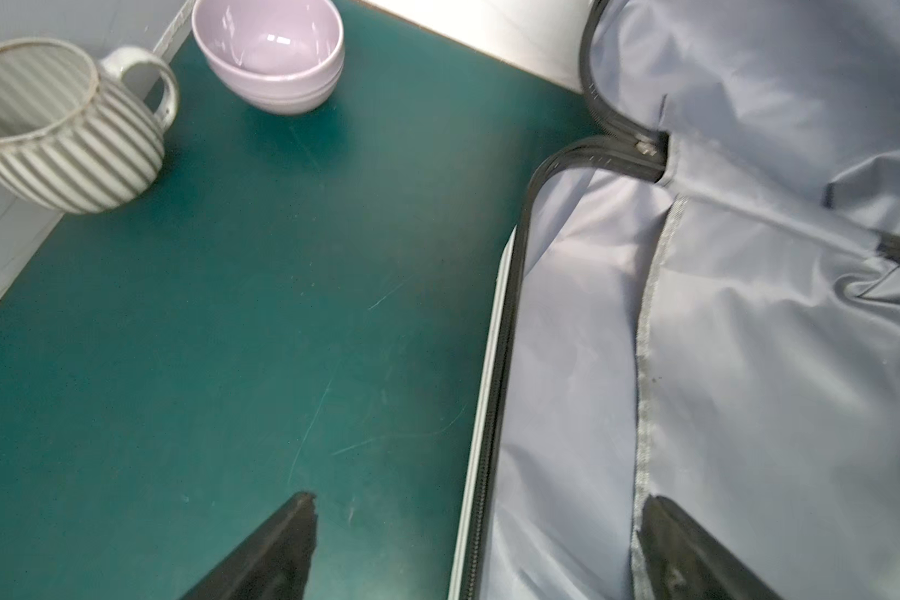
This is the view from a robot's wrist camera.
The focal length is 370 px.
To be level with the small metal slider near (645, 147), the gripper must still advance 25 cm.
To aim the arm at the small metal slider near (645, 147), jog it 13 cm to the right and 7 cm up.
